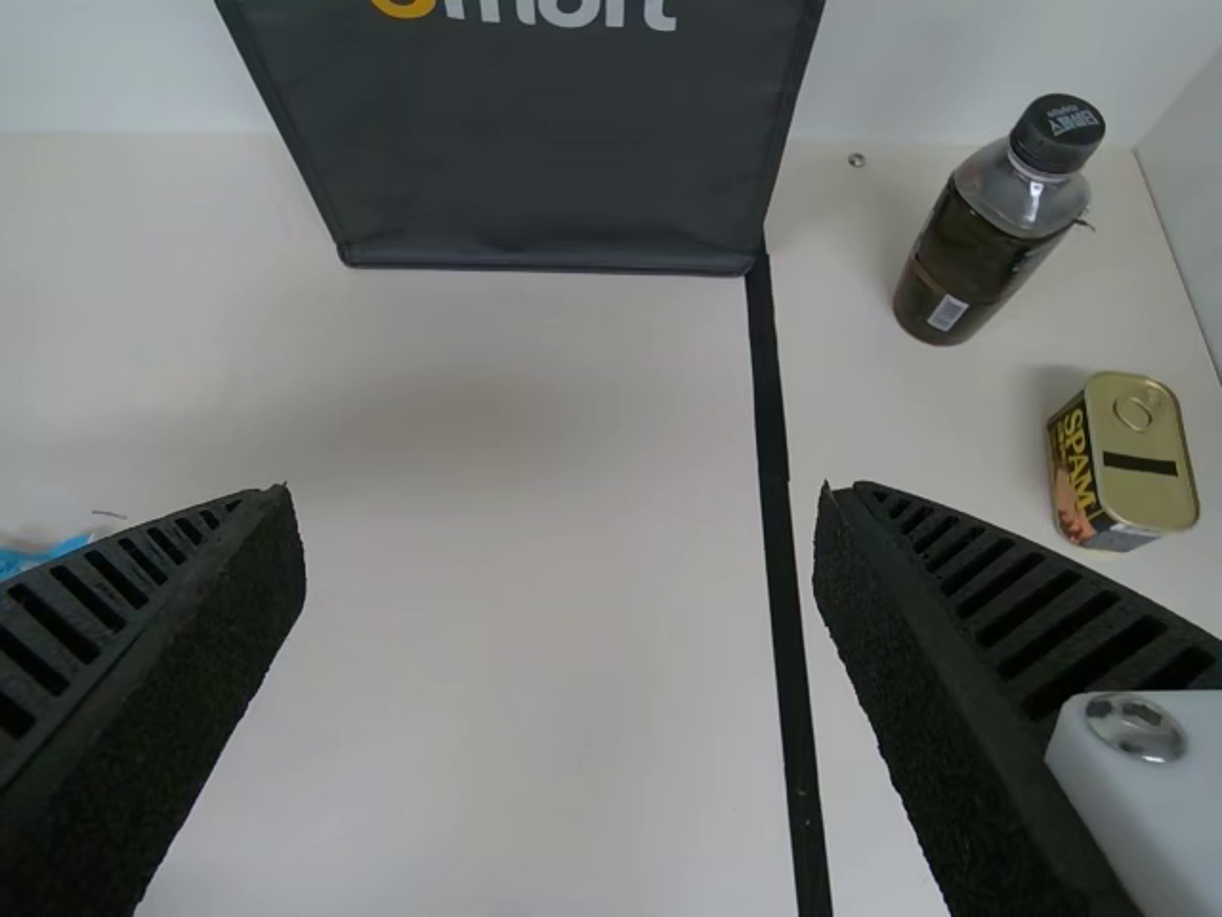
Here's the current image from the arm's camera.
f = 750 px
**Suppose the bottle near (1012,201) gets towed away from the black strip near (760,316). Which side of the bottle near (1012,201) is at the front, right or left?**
right

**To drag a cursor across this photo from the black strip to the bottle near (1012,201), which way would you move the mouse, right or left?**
right

